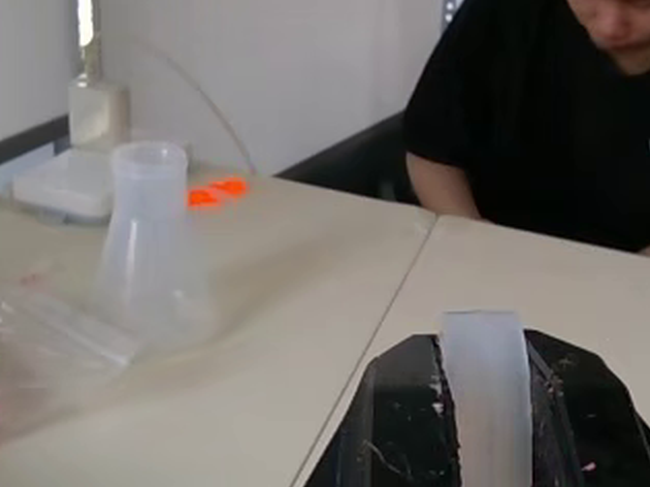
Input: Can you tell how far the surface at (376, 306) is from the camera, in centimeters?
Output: around 64.4 cm
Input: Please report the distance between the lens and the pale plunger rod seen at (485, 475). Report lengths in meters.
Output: around 0.084 m
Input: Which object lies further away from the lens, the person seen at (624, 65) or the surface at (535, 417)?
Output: the person seen at (624, 65)
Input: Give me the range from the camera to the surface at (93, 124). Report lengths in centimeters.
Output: around 79.9 cm
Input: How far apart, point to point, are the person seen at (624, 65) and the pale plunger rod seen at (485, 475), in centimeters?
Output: around 96.2 cm
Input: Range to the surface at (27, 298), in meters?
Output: around 0.538 m
